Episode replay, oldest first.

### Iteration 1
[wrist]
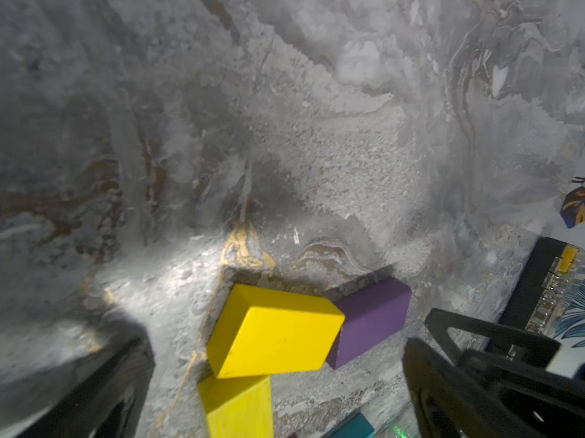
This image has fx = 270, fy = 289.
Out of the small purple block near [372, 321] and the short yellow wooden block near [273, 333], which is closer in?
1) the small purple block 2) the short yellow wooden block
2) the short yellow wooden block
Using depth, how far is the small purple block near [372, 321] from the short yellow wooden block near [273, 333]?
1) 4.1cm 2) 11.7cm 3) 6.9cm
3) 6.9cm
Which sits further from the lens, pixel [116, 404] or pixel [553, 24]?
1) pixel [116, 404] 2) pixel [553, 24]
2) pixel [553, 24]

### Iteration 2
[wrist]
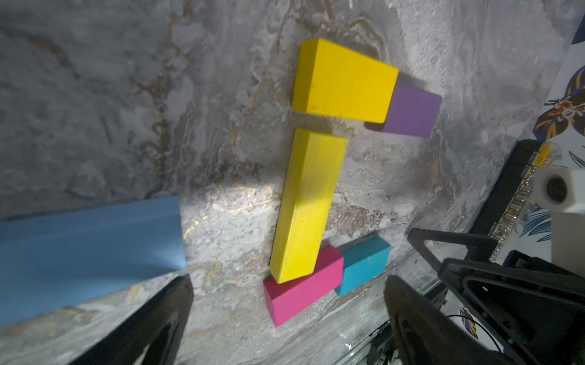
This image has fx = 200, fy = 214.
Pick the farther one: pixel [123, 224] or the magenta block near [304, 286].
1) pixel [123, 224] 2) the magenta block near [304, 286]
2) the magenta block near [304, 286]
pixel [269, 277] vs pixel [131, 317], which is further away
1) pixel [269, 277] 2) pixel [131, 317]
1) pixel [269, 277]
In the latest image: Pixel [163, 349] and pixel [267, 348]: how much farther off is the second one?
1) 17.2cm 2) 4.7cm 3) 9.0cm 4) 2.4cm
3) 9.0cm
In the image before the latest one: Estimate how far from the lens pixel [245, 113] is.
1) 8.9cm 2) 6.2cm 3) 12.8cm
1) 8.9cm
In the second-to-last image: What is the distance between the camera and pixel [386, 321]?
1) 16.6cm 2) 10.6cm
1) 16.6cm
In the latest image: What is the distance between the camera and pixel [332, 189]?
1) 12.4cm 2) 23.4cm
1) 12.4cm
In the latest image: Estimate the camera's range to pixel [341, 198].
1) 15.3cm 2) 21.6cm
1) 15.3cm
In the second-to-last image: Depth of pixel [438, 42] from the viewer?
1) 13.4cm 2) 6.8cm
1) 13.4cm
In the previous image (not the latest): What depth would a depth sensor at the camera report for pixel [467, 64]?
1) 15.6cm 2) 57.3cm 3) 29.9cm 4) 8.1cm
1) 15.6cm
